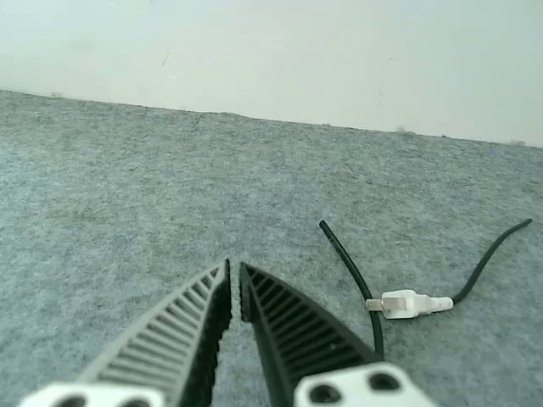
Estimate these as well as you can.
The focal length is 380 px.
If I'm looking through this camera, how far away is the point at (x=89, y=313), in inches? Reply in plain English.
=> The depth of the point at (x=89, y=313) is 8.3 in.
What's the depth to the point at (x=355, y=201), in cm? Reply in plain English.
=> The point at (x=355, y=201) lies at roughly 31.0 cm from the camera.
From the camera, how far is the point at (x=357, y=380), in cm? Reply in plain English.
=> Measured from the camera, the point at (x=357, y=380) is 7.4 cm away.
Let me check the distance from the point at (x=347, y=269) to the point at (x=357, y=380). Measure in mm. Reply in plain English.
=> The real-world distance between the point at (x=347, y=269) and the point at (x=357, y=380) is approximately 180 mm.
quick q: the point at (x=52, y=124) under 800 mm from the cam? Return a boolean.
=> True
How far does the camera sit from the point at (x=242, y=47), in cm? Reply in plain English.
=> Seen from the camera, the point at (x=242, y=47) lies at a depth of 39.1 cm.
